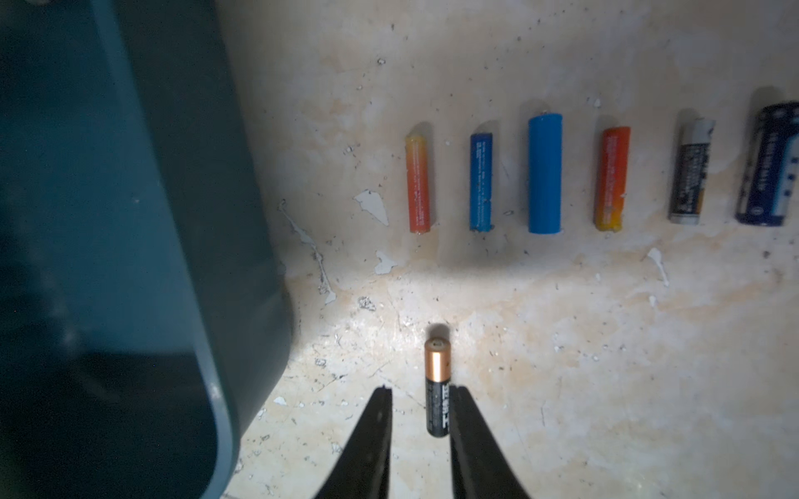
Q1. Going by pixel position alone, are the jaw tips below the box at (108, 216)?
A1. yes

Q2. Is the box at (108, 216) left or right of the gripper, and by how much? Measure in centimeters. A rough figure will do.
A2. 16 centimeters to the left

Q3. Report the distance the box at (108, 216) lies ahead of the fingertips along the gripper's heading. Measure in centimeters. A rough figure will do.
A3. 8 centimeters

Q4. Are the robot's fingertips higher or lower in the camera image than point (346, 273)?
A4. lower

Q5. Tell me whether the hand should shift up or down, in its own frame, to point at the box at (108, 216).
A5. up

